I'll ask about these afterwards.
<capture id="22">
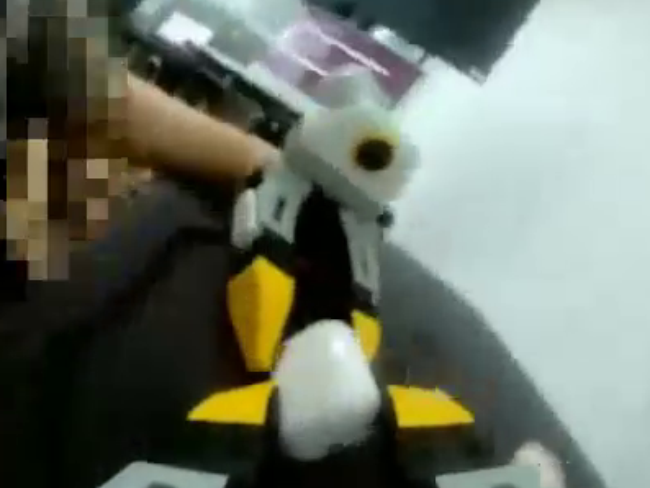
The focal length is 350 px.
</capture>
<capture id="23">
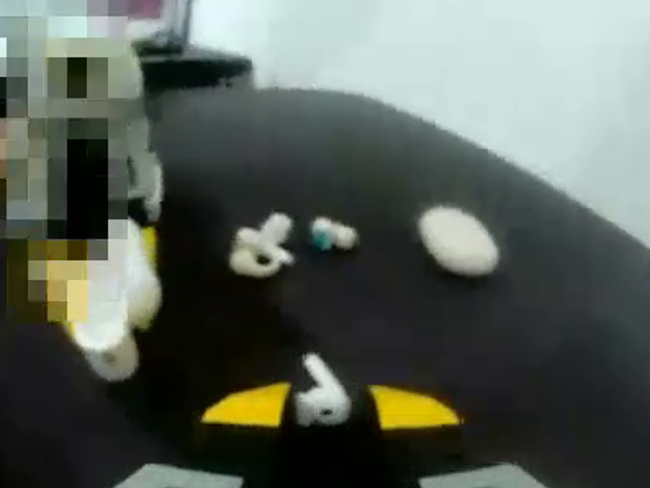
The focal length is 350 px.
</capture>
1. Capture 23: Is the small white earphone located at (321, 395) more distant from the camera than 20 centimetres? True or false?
False
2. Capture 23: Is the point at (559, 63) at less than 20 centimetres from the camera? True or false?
False
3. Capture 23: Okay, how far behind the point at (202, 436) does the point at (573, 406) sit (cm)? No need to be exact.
6
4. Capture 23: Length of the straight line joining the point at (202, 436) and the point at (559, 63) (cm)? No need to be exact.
61
